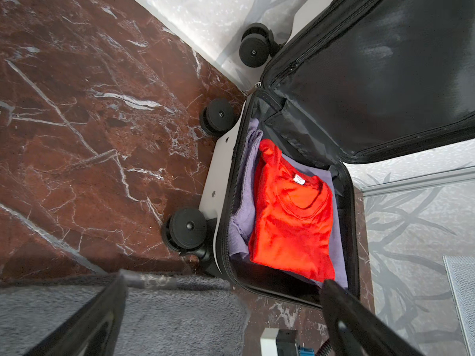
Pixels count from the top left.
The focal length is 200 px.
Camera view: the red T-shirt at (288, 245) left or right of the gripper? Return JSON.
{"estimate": "right"}
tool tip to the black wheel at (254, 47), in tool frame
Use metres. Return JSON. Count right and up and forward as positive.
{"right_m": 0.064, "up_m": 0.123, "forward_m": 0.373}
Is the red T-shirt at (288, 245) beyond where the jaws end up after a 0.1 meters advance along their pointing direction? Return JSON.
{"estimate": true}
